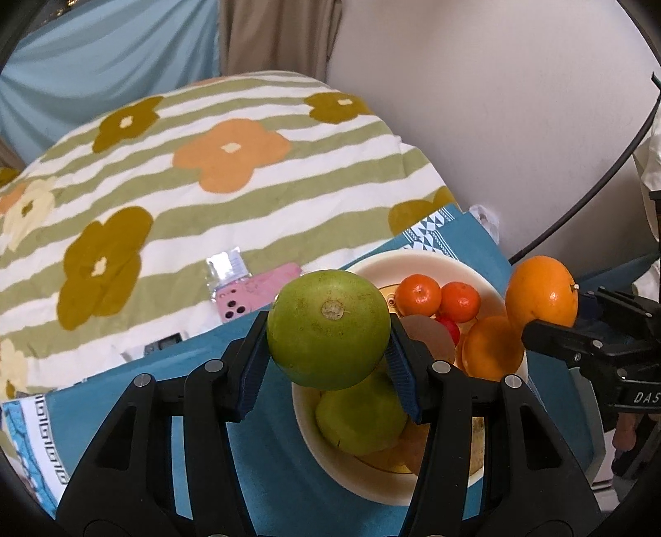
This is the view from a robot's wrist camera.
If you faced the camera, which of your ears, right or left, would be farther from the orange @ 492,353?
right
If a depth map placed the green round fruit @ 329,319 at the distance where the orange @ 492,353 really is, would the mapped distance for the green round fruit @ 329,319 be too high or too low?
too high
